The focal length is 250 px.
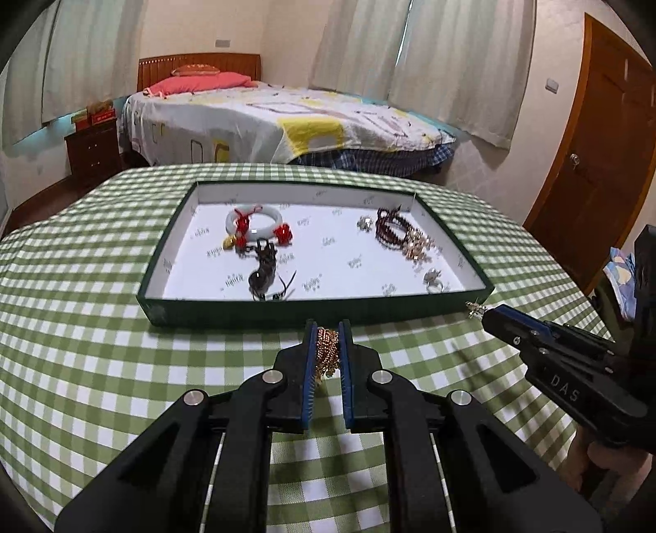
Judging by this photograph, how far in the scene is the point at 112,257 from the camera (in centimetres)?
21.3

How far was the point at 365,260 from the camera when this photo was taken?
0.921 feet

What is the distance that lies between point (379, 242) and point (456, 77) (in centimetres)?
160.3

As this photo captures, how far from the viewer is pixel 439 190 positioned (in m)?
0.571

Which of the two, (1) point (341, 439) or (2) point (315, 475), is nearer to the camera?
(2) point (315, 475)

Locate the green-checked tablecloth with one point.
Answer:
(101,350)

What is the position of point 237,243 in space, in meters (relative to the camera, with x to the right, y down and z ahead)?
(-0.093, -0.024, 0.252)

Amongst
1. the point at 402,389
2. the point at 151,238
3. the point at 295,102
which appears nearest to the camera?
the point at 402,389

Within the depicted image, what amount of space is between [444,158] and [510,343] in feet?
4.883

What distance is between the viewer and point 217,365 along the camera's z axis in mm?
162

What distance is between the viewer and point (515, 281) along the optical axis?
1.020ft

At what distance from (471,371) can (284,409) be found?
194mm

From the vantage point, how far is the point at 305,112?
65.8 cm

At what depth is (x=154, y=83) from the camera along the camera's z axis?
1.374 m

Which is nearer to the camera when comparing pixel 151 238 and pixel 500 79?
pixel 151 238

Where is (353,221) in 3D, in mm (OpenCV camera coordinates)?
(34, -60, 339)

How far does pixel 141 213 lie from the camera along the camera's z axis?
0.921ft

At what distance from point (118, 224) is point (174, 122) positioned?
2.653ft
